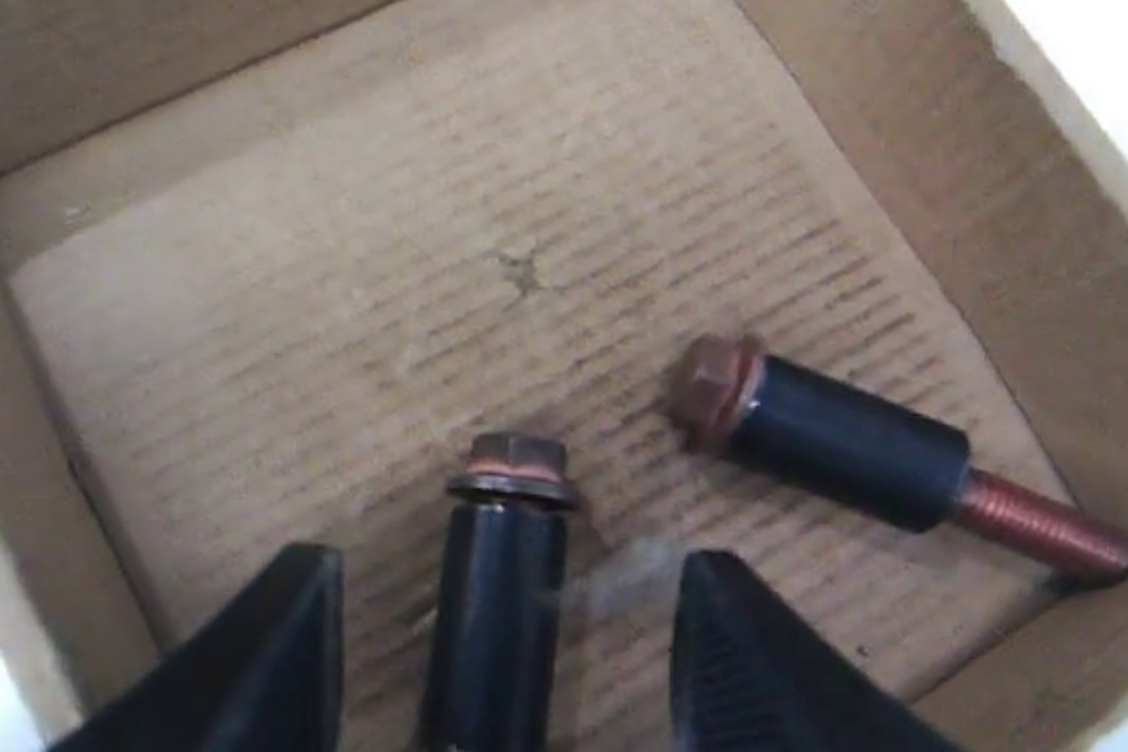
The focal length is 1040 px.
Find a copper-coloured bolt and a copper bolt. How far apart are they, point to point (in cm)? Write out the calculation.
Copper-coloured bolt: at (843, 442), depth ≈ 15.7 cm
Copper bolt: at (717, 389), depth ≈ 15.7 cm
Gap in the image plane ≈ 2.0 cm
Depth gap = 15.7 - 15.7 = 0.0 cm
Distance = √(gap in the image plane² + depth gap²) = √(2.0² + 0.0²) = 2.0 cm
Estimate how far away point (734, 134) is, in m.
0.19
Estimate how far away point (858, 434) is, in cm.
15.7
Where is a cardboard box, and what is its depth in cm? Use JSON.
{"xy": [248, 193], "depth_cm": 17.6}
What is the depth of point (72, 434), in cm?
16.2
